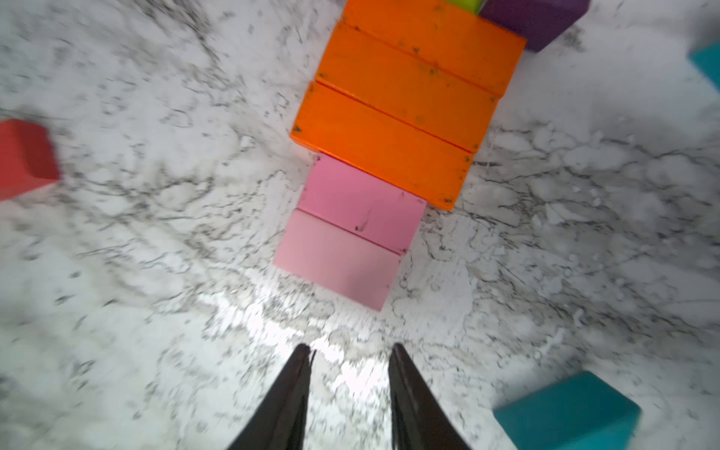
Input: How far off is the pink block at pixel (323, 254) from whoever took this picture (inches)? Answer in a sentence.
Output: From the lens, the pink block at pixel (323, 254) is about 5.1 in away.
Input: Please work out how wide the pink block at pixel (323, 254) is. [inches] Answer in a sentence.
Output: The pink block at pixel (323, 254) is roughly 1.1 in across.
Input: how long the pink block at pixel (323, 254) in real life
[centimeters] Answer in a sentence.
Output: Lengthwise, the pink block at pixel (323, 254) comes in at around 5.9 cm.
